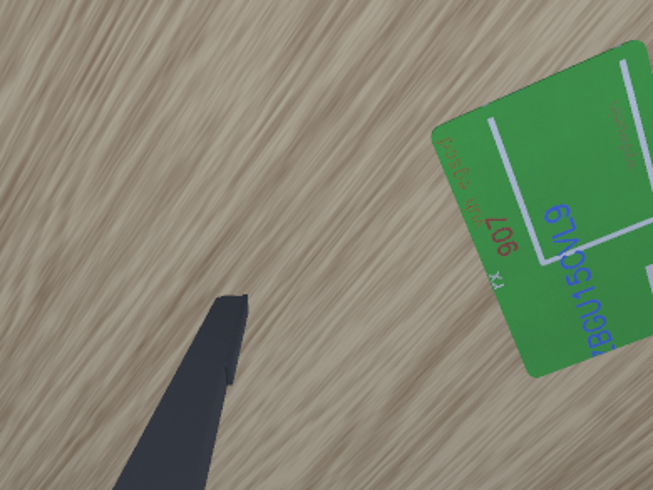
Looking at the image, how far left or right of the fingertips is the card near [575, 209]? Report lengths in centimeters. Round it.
3 to the right
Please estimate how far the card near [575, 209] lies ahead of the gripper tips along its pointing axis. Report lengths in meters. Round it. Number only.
0.02
